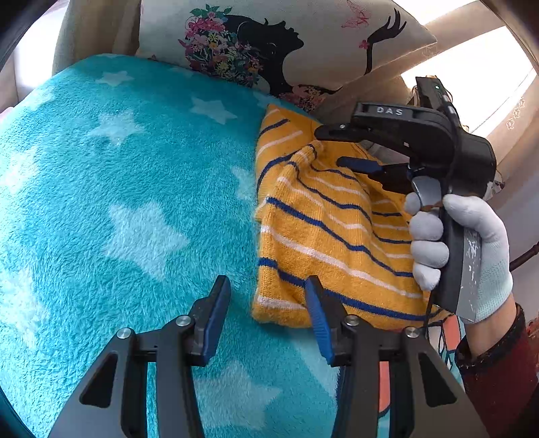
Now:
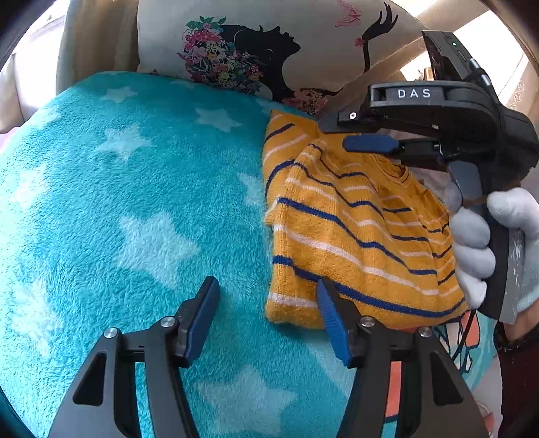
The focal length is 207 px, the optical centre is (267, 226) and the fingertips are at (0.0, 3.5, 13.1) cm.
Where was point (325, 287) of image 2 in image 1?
[314, 288]
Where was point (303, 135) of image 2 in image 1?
[298, 132]
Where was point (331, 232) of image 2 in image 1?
[316, 238]
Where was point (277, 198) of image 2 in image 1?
[266, 197]
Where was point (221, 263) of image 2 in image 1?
[210, 257]
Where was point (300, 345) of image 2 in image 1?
[285, 341]
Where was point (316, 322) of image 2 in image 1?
[299, 323]
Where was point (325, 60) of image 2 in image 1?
[327, 58]
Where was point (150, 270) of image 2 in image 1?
[138, 261]
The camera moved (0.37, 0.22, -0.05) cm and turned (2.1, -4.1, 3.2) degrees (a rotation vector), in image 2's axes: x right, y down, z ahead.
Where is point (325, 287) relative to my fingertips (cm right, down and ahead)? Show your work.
Same point in image 1: (314, 288)
Lens distortion: small
With the camera's turn undone = (314, 288) rotated by (-2.1, 4.1, -3.2) degrees = (334, 294)
Disparity in x = 334 − 325 = 9 px, too small to triangulate
Depth ≈ 10.3 cm
Right of the camera ≈ 3.1 cm
Down from the camera ≈ 3.2 cm
Offset = (right, down, depth) − fingertips = (3.1, 3.2, 10.3) − (0.0, 3.5, 13.1) = (3.1, -0.3, -2.8) cm
Between the fingers? maybe
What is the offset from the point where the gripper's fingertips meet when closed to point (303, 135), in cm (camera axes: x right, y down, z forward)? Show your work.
Same point in image 1: (298, 132)
Lens distortion: small
With the camera's turn undone = (298, 132) rotated by (-2.1, 4.1, -3.2) degrees = (308, 138)
Disparity in x = 308 − 303 = 5 px, too small to triangulate
Depth ≈ 22.0 cm
Right of the camera ≈ 4.1 cm
Down from the camera ≈ -10.5 cm
Offset = (right, down, depth) − fingertips = (4.1, -10.5, 22.0) − (0.0, 3.5, 13.1) = (4.1, -14.0, 8.9) cm
Between the fingers? no
